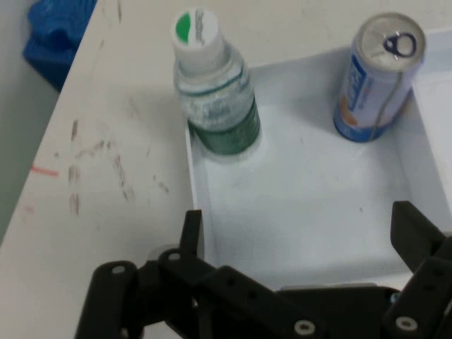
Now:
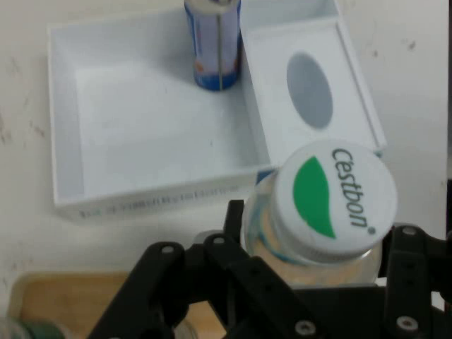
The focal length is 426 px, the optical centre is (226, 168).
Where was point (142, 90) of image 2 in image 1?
[274, 139]
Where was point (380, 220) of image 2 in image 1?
out of view
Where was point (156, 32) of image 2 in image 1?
[297, 76]
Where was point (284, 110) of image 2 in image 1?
out of view
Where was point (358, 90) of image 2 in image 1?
out of view
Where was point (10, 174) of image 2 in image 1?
[135, 237]
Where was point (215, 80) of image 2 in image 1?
[366, 132]
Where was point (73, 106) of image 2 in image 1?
[202, 163]
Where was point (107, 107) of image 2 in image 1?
[236, 161]
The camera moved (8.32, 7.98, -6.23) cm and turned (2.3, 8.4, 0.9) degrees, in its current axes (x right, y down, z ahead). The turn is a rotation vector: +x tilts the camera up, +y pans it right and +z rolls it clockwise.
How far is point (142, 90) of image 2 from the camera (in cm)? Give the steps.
Match in image 1: (274, 139)
Lens distortion: small
Without the rotation = (274, 139) rotated by (-2.3, -8.4, -0.9) degrees = (211, 156)
Disparity in x = 211 - 142 = 69 px
Pixels from centre = 211 - 226 = -15 px
Depth = (focal length * move right - pixels from centre * move ahead) / disparity = (426 * 8.32 - (-15) * (-6.23)) / 69 = (3544.32 - 93.45) / 69 = 3450.87 / 69 = 50.0 cm
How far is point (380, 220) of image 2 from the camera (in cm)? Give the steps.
Match in image 1: out of view, so can't triangulate
Depth by eye ≈ 12.8 cm
